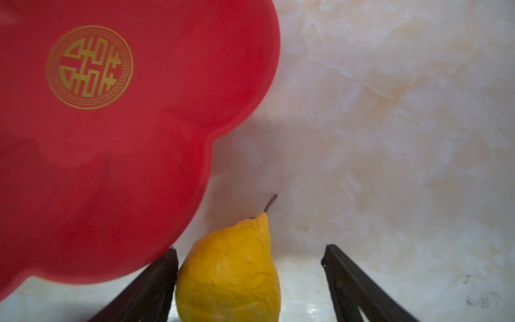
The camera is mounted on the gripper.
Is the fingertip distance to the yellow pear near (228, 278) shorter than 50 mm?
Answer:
Yes
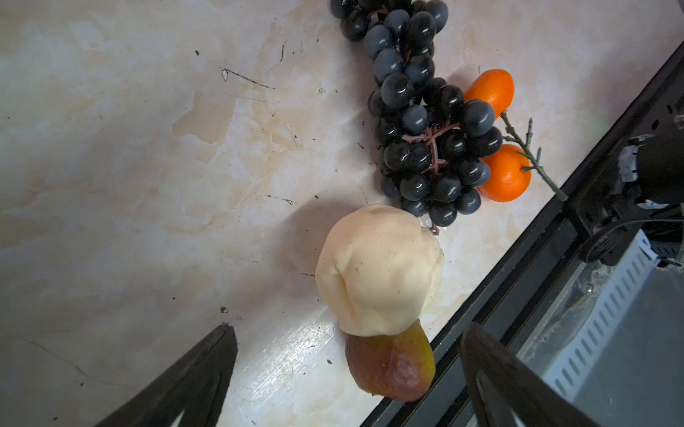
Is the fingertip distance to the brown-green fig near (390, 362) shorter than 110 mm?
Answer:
Yes
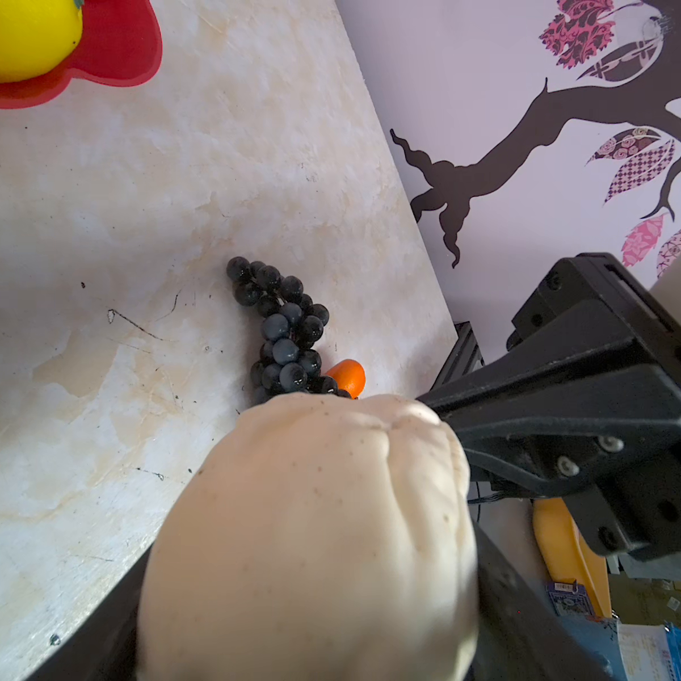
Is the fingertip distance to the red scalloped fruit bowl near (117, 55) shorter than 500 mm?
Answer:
Yes
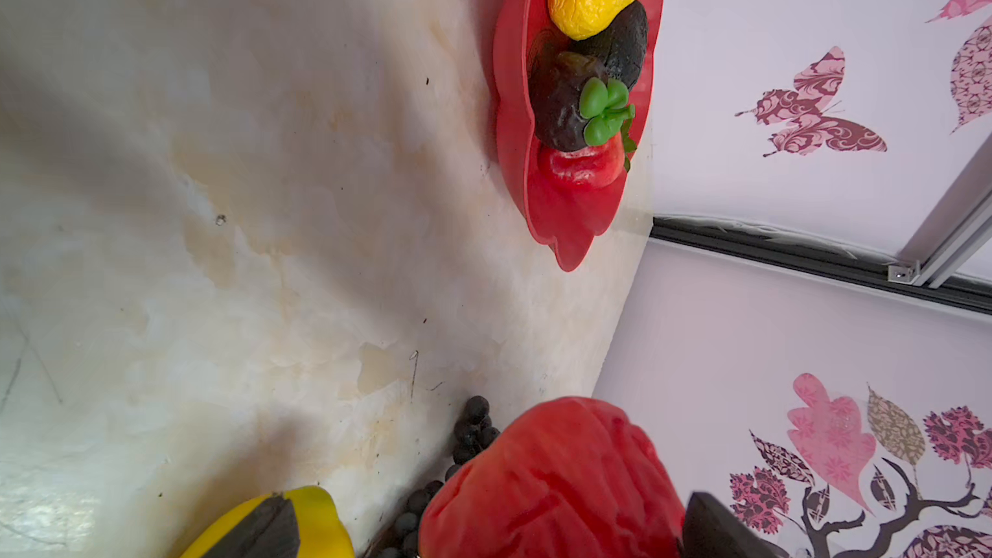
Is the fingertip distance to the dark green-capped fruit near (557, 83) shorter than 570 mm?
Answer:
Yes
